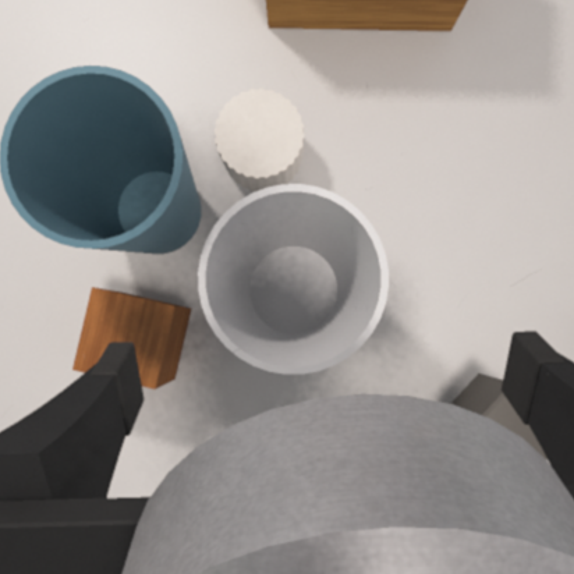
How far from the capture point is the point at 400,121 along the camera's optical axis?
284 mm

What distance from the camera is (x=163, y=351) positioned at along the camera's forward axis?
237 mm

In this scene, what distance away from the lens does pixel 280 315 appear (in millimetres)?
274

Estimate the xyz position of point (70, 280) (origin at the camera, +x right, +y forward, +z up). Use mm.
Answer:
(-121, 281, 3)

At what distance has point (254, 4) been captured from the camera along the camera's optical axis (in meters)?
0.290

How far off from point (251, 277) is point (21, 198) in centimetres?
11.9

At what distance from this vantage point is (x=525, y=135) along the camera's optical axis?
11.12 inches

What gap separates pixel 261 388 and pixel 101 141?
14.8cm

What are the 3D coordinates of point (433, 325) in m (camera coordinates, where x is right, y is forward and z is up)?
(0.081, 0.276, -0.022)

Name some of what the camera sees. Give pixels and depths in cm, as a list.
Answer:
- cup [293, 279]: 27.5 cm
- cube [138, 326]: 23.8 cm

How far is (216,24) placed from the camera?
29.0 cm

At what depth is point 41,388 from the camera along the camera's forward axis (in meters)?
0.277

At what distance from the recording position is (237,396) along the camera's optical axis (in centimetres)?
27.5
